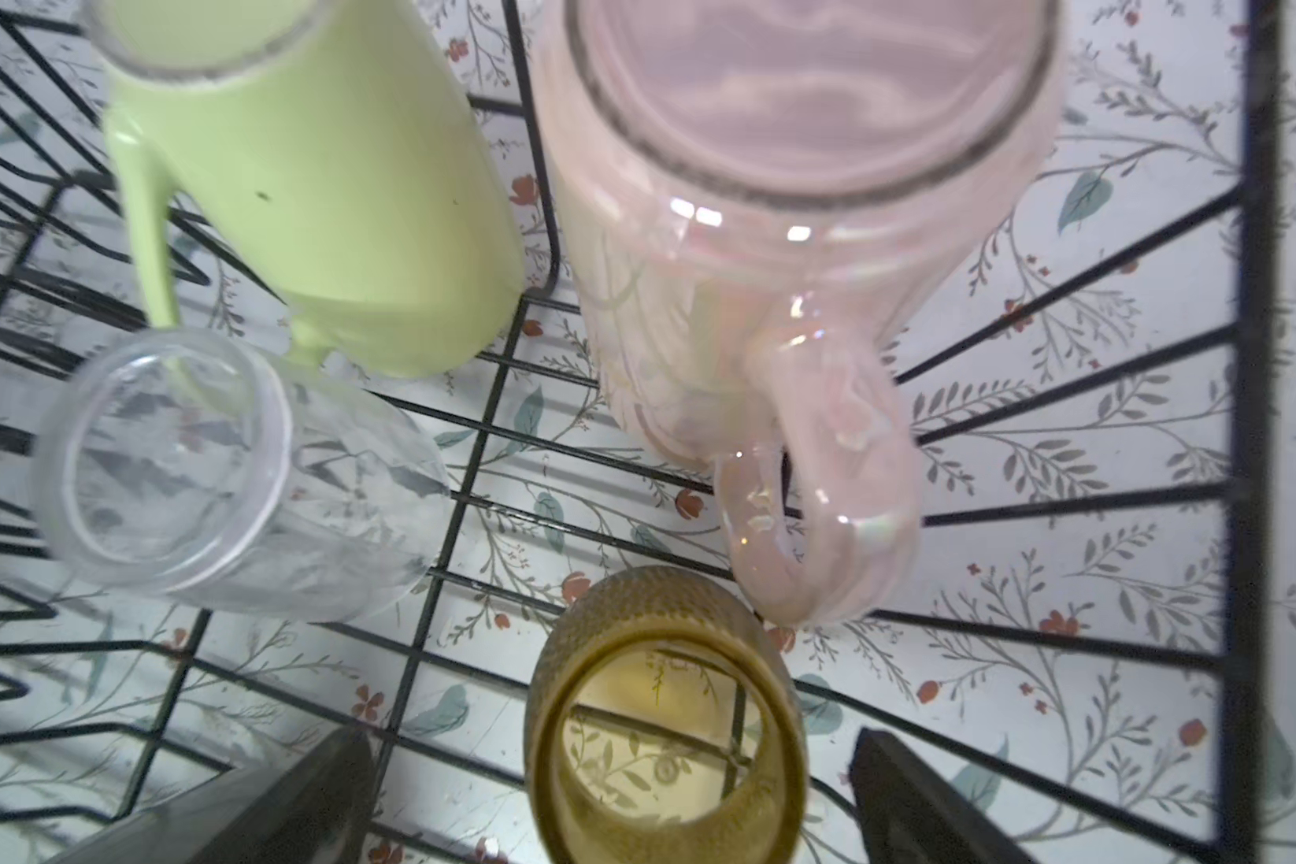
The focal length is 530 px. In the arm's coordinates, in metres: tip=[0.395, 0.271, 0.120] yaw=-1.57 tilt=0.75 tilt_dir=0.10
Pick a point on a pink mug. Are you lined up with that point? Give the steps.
Pink mug: pixel (795, 152)
Going straight down, the gripper lands at: (642, 695)
Offset right in the picture ≈ 0.029 m
Offset up in the picture ≈ 0.084 m
Picture right, in the arm's axes = (cos(yaw), sin(yaw)) = (cos(-1.57), sin(-1.57)) = (0.001, -1.000)
Picture up, in the arm's axes = (-sin(yaw), cos(yaw)) = (1.000, 0.001)
Move = offset right * picture right + offset up * picture up = 0.029 * (0.001, -1.000) + 0.084 * (1.000, 0.001) = (0.084, -0.029) m
Goal = tip + move = (0.395, 0.271) + (0.084, -0.029) = (0.479, 0.242) m
Length of the move = sqrt(0.084^2 + (-0.029)^2) = 0.089 m
Lined up (within 0.02 m)? 0.089 >= 0.02, so no
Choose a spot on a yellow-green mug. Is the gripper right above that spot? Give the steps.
Yellow-green mug: pixel (291, 109)
Going straight down, the gripper lands at: (642, 695)
Offset right in the picture ≈ -0.067 m
Offset up in the picture ≈ 0.120 m
Picture right, in the arm's axes = (cos(yaw), sin(yaw)) = (cos(-1.57), sin(-1.57)) = (0.001, -1.000)
Picture up, in the arm's axes = (-sin(yaw), cos(yaw)) = (1.000, 0.001)
Move = offset right * picture right + offset up * picture up = -0.067 * (0.001, -1.000) + 0.120 * (1.000, 0.001) = (0.120, 0.067) m
Goal = tip + move = (0.395, 0.271) + (0.120, 0.067) = (0.515, 0.338) m
Length of the move = sqrt(0.120^2 + 0.067^2) = 0.137 m
Lined up (within 0.02 m)? 0.137 >= 0.02, so no
